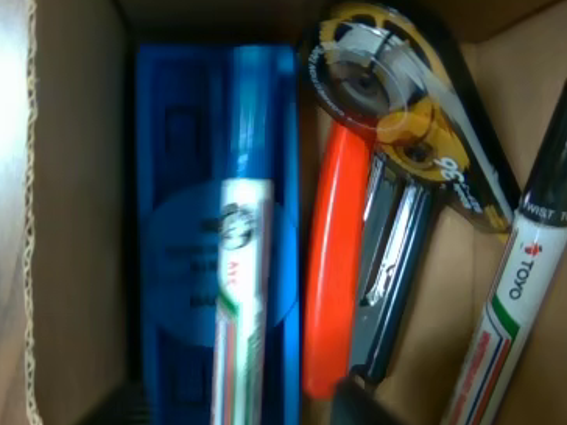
How far off is point (84, 150) from point (256, 386)?
1) 3.3 in
2) 33.9 in
3) 15.6 in
4) 7.2 in
1)
What's the 3D distance point (136, 287) to point (301, 72)?
1) 3.4 in
2) 2.0 in
1)
How far away from the viewer does point (256, 386) sit?
1) 9.8 in
2) 5.9 in
3) 16.3 in
4) 27.0 in
2)
